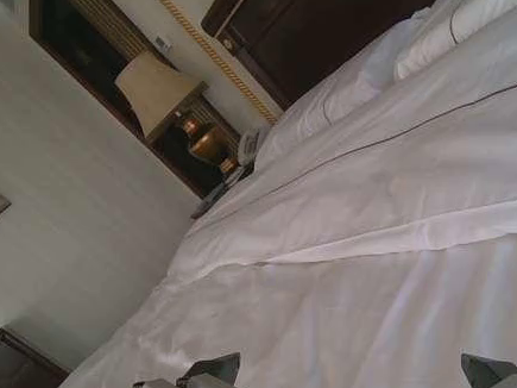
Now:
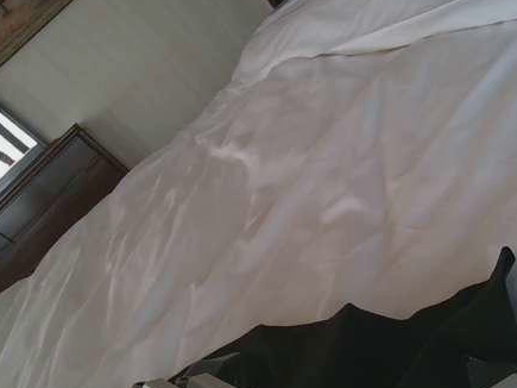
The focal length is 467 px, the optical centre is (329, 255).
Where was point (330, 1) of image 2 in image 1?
[257, 219]
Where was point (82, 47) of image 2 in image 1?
[11, 251]
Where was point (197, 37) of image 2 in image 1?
[128, 229]
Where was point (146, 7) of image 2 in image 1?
[77, 209]
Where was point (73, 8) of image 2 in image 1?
[3, 218]
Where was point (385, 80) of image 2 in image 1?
[316, 300]
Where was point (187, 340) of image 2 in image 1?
out of view
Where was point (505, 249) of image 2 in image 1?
out of view
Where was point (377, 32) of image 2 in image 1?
[301, 250]
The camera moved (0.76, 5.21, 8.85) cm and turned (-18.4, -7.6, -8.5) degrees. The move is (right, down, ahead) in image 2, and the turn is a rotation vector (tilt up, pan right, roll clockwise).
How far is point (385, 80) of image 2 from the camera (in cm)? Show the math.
In image 1: (316, 300)
Lens distortion: small
With the camera's turn undone = (316, 300) rotated by (18.4, 7.6, 8.5) degrees = (384, 151)
Disparity in y = 151 − 80 = 71 px
Pixels from centre = 151 − 255 = -104 px
Depth = (focal length × move down − pixels from centre × move ahead) / disparity = (467 × 5.21 − (-104) × 8.85) / 71 = (2433.07 − (-920.4)) / 71 = 3353.47 / 71 = 47.2 cm
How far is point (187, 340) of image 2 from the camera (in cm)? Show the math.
In image 1: out of view, so can't triangulate
Depth ≈ 40.3 cm
